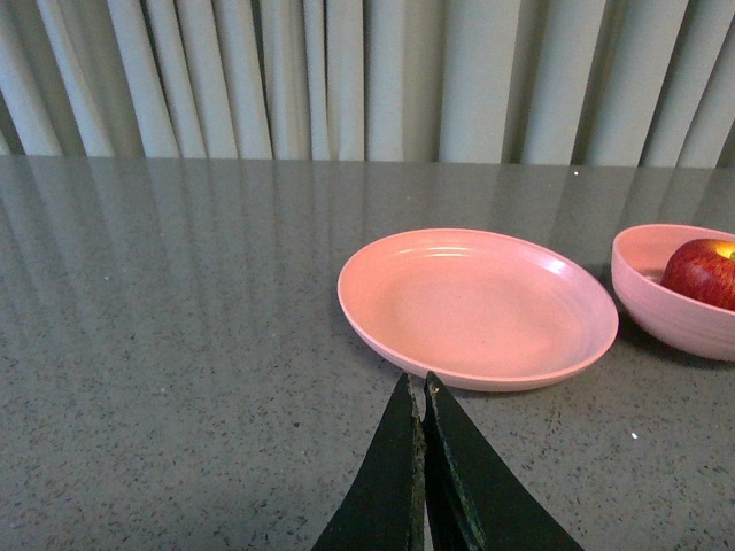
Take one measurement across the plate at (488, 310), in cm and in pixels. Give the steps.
Physical size: about 18.9 cm
Edges: (338, 290), (616, 330)
Size in pixels = sqrt((616 - 338)^2 + (330 - 290)^2) = 281 px
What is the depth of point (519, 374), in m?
0.295
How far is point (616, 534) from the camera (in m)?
0.210
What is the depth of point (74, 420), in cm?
26.4
